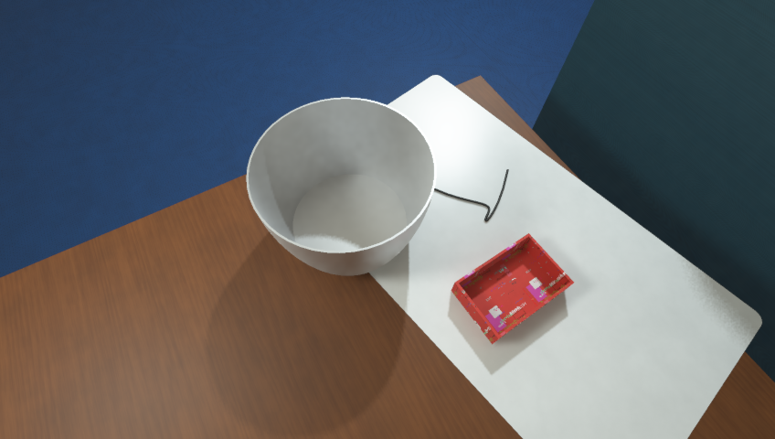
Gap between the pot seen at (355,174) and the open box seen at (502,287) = 0.08 m
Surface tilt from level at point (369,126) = 82°
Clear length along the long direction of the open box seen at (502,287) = 0.13 m
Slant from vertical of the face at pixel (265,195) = 9°
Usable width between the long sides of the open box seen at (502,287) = 0.08 m
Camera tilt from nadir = 29°
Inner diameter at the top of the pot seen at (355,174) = 0.23 m
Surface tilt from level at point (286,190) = 75°
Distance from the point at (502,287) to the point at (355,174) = 0.30 m
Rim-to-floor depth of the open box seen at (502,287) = 0.03 m
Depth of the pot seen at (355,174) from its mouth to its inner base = 0.14 m
